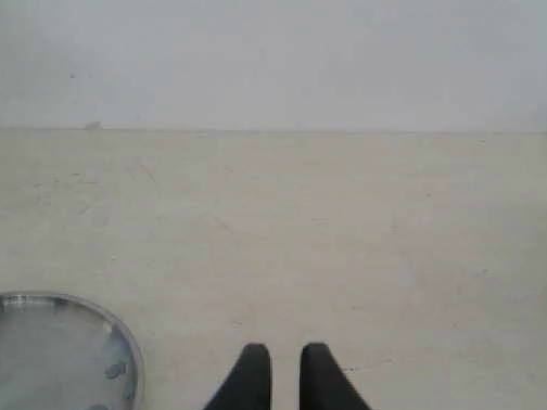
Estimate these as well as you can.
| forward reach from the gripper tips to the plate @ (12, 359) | 0.202 m |
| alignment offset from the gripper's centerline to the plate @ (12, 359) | 0.179 m to the left, then 0.125 m down |
